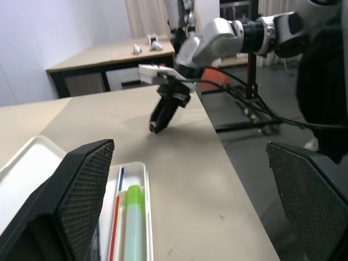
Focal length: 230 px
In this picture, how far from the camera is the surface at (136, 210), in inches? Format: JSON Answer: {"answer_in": 10.9}
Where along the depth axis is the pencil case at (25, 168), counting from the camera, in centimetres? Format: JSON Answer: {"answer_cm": 27.4}
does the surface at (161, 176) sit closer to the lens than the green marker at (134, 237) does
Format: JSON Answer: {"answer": false}
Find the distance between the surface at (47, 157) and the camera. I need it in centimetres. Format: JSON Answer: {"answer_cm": 31.3}
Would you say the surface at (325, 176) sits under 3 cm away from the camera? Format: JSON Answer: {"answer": false}
